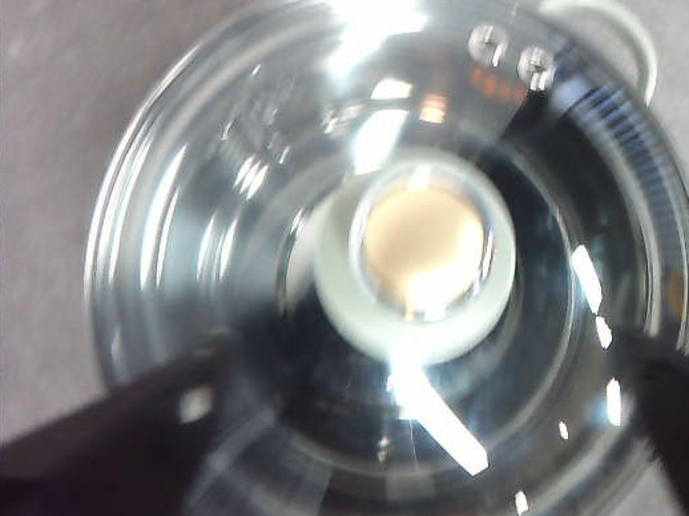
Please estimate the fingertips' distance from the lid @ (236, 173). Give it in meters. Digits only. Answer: 0.184
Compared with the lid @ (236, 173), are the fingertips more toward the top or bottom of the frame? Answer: bottom
